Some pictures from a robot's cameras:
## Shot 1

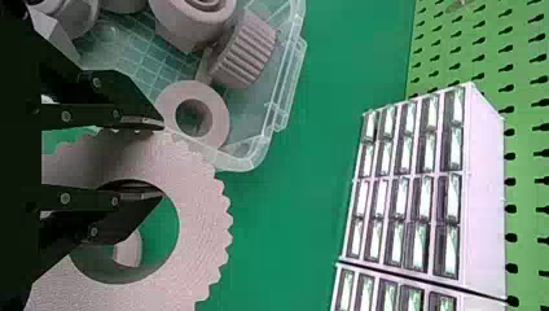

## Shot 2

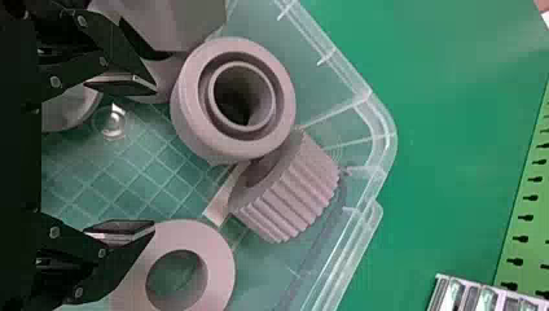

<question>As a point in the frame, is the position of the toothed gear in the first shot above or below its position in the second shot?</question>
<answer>above</answer>
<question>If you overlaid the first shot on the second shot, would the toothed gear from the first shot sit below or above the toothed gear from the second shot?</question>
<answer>above</answer>
